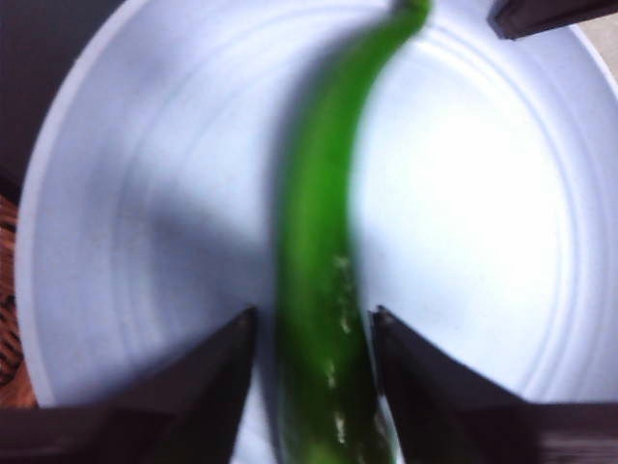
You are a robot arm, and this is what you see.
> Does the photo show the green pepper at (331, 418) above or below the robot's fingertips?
Below
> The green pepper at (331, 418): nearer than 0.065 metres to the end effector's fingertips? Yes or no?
Yes
